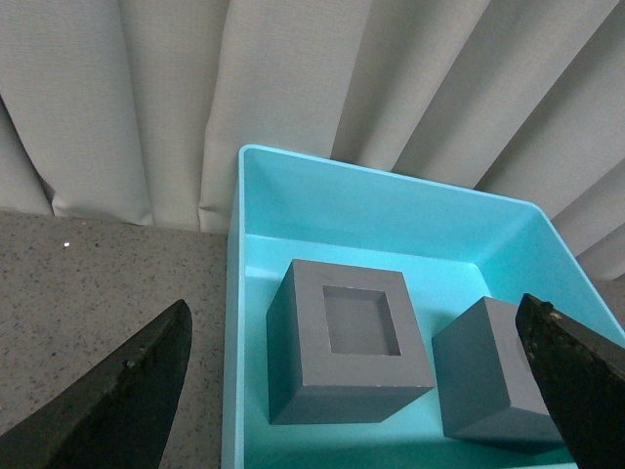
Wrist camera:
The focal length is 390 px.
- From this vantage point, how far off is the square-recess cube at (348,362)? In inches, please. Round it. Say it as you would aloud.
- nine inches
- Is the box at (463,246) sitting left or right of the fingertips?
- right
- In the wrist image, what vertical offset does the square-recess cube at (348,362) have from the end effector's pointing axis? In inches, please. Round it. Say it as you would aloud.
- four inches down
